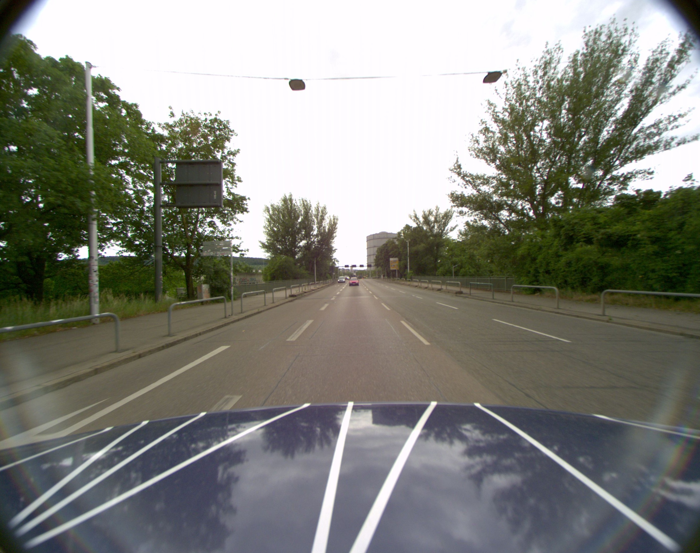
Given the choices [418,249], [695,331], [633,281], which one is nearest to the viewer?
[695,331]

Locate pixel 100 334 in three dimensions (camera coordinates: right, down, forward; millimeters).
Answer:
(-7735, 1686, 7571)

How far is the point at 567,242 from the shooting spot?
12211 millimetres

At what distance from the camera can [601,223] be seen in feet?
35.9

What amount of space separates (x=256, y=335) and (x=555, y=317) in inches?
423

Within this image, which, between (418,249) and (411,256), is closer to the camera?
(418,249)

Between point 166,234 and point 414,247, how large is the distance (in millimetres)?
46105

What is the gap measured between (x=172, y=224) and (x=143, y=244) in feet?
7.46

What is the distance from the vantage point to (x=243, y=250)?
21.0 metres

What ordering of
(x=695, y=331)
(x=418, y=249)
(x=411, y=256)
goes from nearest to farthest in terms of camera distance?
(x=695, y=331)
(x=418, y=249)
(x=411, y=256)

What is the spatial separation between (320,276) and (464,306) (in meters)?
59.9

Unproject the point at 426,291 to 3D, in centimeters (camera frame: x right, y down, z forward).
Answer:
(753, 123, 2452)

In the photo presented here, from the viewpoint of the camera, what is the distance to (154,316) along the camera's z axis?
35.9 ft

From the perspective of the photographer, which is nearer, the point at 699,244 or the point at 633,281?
the point at 699,244

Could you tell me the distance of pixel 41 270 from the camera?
12681 mm

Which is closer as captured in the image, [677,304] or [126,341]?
[126,341]

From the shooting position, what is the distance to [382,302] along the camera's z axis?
48.1ft

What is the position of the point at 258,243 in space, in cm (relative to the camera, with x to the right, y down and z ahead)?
(-2218, -850, 5868)

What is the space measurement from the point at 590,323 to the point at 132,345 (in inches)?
535

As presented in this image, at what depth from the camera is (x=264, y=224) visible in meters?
58.9

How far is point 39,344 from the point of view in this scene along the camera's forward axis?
648 centimetres

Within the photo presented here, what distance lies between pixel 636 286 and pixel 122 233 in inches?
1058

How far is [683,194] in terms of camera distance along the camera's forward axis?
9070mm
